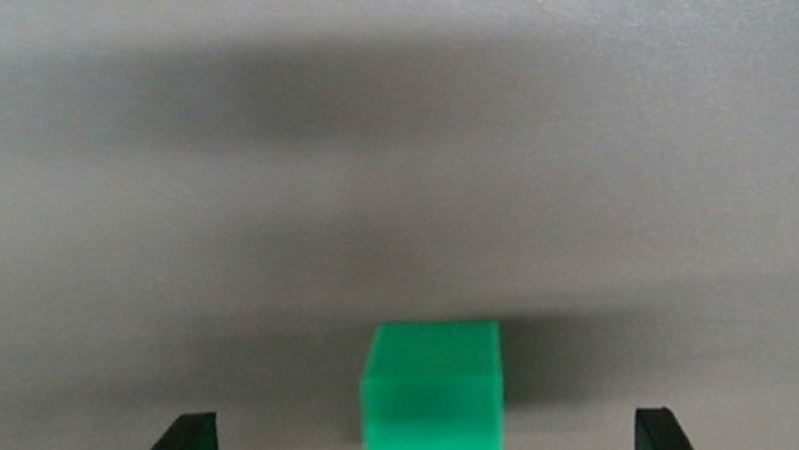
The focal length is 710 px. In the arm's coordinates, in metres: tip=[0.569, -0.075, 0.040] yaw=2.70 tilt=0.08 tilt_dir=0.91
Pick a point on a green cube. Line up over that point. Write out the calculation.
Green cube: pixel (432, 410)
Going straight down, the gripper lands at: (430, 401)
Gap right in the image ≈ 0.000 m
Gap up in the image ≈ -0.002 m
Image right, in the arm's axes = (cos(yaw), sin(yaw)) = (cos(2.70), sin(2.70)) = (-0.904, 0.427)
Image up, in the arm's axes = (-sin(yaw), cos(yaw)) = (-0.427, -0.904)
Move = gap right × image right + gap up × image up = 0.000 × (-0.904, 0.427) + (-0.002) × (-0.427, -0.904) = (0.001, 0.002) m
New position = tip + move = (0.569, -0.075) + (0.001, 0.002) = (0.570, -0.073) m
Distance to move = √(0.001² + 0.002²) = 0.002 m
Lined up before the move (within 0.02 m)? 0.002 < 0.02, so yes
